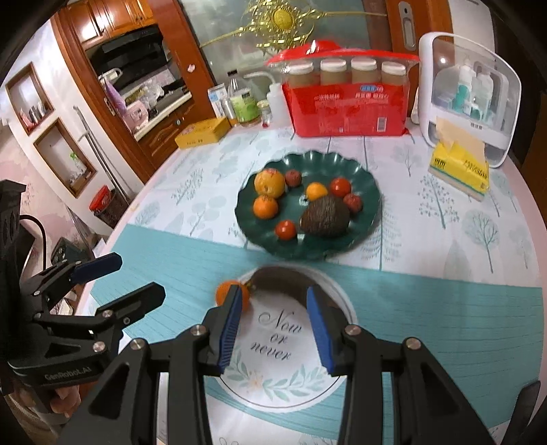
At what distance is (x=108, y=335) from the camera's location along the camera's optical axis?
0.251 ft

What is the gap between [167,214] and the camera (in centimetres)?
44.6

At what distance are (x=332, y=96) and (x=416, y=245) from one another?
1.092 feet

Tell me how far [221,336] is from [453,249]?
0.335 metres

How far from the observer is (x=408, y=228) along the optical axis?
277 millimetres

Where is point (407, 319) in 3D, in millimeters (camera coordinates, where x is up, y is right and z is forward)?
(-105, 167, 208)

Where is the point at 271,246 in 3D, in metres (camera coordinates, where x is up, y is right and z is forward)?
(-0.016, -0.004, 0.301)

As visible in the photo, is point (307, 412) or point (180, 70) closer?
point (307, 412)

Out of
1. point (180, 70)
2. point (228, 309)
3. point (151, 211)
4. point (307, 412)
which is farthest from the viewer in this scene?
point (180, 70)

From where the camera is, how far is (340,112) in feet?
1.276

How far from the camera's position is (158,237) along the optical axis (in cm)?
40.9

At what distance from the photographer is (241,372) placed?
0.223 meters

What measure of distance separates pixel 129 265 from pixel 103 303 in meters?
0.120

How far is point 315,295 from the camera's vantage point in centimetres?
10.8

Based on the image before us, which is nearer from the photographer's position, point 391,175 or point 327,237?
point 327,237

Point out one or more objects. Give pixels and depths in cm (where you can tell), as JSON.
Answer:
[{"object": "yellow tissue pack", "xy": [460, 164]}, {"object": "white printed plate", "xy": [274, 377], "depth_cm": 21.3}, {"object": "mandarin", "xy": [224, 291]}, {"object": "yellow carton", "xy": [202, 134], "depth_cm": 57.9}, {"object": "white storage box", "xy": [472, 89]}, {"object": "blackened banana", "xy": [280, 277], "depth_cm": 25.7}]

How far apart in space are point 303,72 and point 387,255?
37.5 cm

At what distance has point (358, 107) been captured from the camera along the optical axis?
1.202 ft
